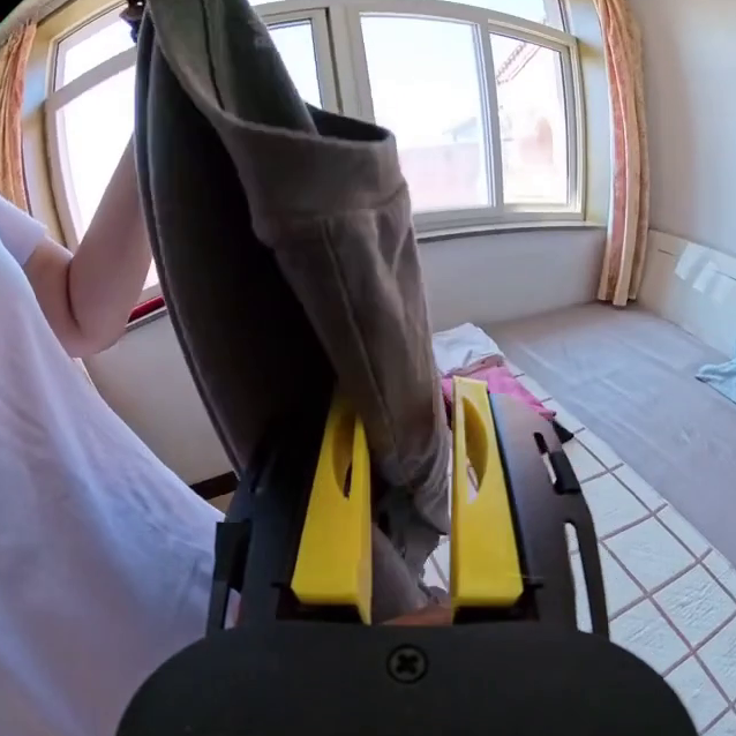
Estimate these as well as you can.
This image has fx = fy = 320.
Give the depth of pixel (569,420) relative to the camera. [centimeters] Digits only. 102.9
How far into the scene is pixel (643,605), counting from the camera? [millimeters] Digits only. 419
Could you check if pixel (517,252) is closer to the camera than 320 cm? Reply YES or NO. YES
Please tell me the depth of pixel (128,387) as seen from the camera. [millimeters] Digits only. 1474
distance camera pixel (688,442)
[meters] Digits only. 0.798
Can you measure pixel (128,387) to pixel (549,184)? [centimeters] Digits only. 284.3
